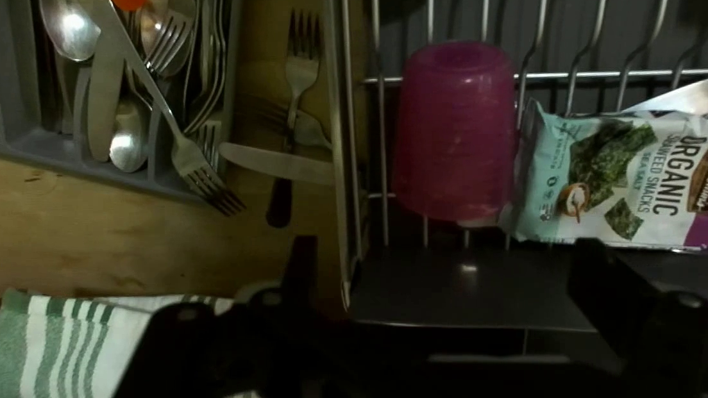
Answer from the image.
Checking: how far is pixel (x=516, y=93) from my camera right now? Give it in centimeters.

approx. 31.4 cm

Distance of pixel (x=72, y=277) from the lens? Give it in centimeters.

approx. 49.4 cm

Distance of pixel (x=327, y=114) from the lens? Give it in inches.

approx. 15.0 in

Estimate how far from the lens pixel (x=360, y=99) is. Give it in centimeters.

approx. 32.5 cm

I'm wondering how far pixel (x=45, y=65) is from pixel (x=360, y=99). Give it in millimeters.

approx. 254 mm

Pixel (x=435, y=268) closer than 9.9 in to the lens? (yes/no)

no

